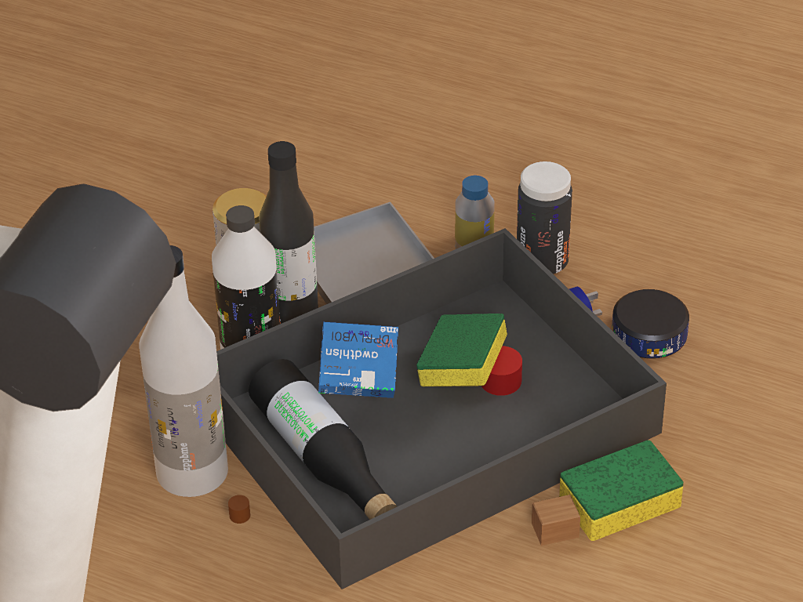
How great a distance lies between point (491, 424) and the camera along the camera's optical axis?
2.278 meters

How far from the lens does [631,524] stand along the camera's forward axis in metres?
2.167

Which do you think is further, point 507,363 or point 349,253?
point 349,253

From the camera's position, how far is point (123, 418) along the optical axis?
2.297m

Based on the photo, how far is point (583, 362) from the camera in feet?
7.702

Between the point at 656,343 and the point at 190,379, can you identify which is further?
the point at 656,343

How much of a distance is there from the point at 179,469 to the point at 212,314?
283 mm

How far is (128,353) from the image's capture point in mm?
2373

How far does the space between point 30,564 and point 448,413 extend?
0.747 meters

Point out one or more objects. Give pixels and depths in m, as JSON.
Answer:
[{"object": "cylinder", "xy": [505, 373], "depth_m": 2.292}, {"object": "box", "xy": [358, 360], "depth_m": 2.233}]

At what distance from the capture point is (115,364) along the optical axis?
1.447 meters

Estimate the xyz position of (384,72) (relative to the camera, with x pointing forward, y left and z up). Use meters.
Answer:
(2.760, 0.022, 0.298)

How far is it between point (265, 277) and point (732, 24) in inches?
34.44

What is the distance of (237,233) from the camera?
7.396 feet

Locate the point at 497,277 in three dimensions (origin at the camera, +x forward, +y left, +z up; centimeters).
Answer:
(244.3, -11.1, 2.8)

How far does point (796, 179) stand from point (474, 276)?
447 mm

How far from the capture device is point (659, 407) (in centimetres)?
223.9

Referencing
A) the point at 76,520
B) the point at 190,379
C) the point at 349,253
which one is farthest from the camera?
the point at 349,253
